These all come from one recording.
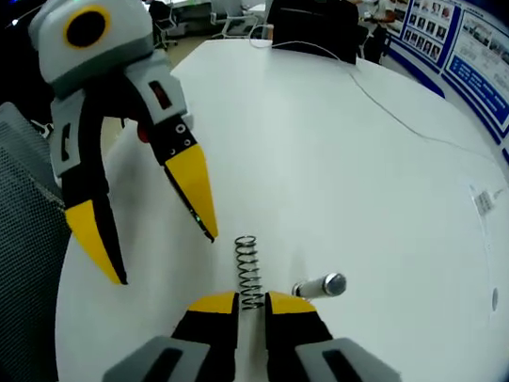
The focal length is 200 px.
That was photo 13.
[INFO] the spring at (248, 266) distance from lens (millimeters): 136
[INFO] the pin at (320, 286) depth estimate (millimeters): 81
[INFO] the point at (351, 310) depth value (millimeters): 117
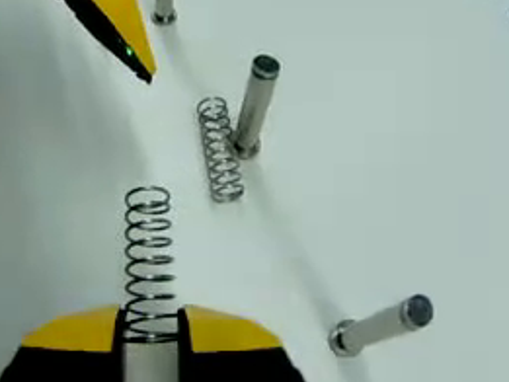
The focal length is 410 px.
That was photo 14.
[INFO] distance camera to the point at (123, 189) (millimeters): 182
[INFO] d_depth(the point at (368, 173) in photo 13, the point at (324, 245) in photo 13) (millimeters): 43
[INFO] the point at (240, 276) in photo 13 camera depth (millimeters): 131
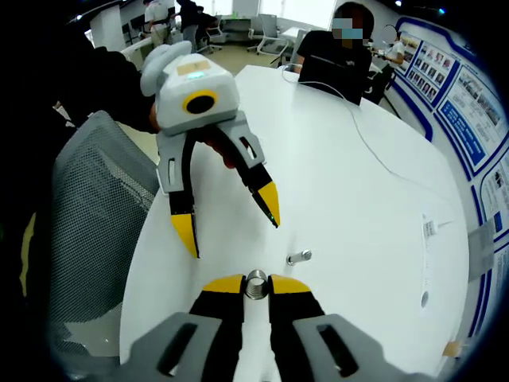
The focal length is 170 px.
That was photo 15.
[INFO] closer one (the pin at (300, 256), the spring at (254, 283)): spring
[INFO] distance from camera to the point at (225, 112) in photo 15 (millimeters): 140
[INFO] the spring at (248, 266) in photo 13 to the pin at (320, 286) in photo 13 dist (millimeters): 66
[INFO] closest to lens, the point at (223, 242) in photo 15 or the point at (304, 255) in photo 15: point at (304, 255) in photo 15
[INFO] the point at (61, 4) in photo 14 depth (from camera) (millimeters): 231
